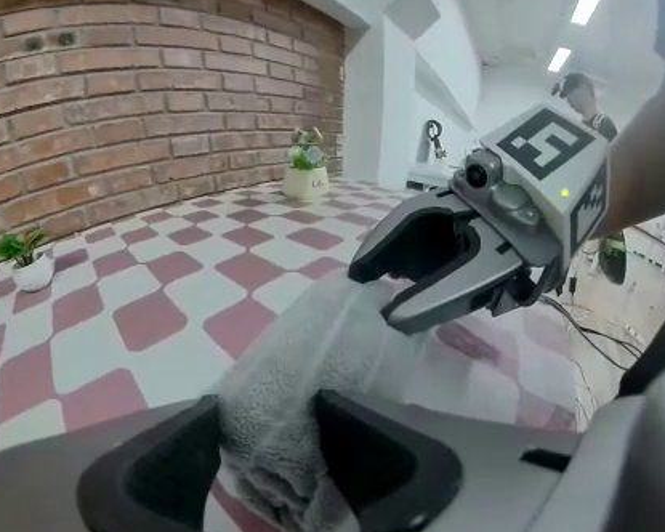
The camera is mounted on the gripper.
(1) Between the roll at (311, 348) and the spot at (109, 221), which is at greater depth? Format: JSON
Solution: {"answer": "spot at (109, 221)"}
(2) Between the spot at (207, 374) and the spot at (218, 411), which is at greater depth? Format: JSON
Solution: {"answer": "spot at (207, 374)"}
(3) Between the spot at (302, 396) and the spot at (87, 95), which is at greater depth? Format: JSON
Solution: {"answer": "spot at (87, 95)"}
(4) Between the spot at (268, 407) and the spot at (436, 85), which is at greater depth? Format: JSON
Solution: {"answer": "spot at (436, 85)"}
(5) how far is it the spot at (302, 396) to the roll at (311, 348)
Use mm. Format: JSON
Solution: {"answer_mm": 22}
